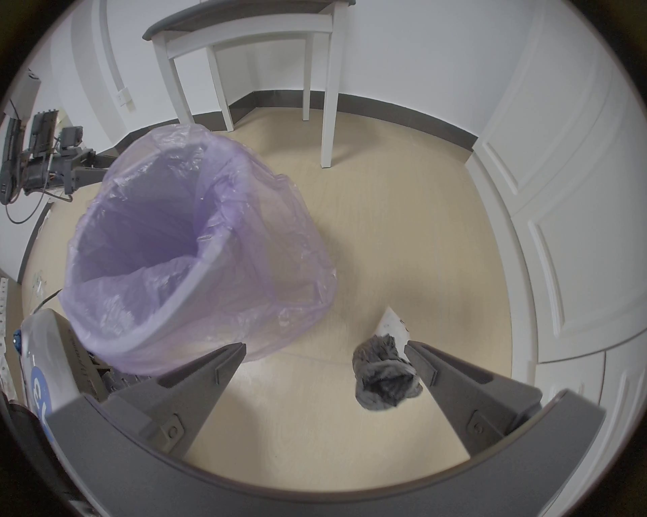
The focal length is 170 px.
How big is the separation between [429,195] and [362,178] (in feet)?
0.720

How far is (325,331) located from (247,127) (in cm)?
83.0

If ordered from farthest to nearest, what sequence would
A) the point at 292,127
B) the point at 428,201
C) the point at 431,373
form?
the point at 292,127
the point at 428,201
the point at 431,373

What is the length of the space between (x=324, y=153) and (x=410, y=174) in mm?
294

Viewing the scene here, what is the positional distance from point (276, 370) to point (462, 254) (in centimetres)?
50.4

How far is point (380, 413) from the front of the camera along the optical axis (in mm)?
235

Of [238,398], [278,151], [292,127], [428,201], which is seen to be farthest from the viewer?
[292,127]

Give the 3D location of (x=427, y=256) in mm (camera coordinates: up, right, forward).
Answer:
(4, 247, 375)

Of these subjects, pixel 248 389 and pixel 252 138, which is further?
pixel 252 138

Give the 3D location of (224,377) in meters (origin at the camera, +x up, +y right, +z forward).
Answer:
(-0.056, -0.046, 0.065)

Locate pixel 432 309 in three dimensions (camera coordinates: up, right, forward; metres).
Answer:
(-0.107, 0.228, 0.321)

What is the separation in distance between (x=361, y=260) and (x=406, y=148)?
1.820 ft

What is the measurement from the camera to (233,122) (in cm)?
60.4

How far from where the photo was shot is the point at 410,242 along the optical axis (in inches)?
15.31

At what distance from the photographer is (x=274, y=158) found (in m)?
0.499

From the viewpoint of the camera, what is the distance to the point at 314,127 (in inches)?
23.94

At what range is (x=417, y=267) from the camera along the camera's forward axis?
0.362 metres

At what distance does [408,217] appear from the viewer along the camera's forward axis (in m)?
0.423

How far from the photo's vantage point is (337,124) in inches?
24.84

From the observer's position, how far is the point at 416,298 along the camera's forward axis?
331 millimetres

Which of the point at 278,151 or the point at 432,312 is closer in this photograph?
the point at 432,312

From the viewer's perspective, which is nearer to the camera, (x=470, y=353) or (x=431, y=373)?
(x=431, y=373)

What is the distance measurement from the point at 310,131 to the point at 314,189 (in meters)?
0.348
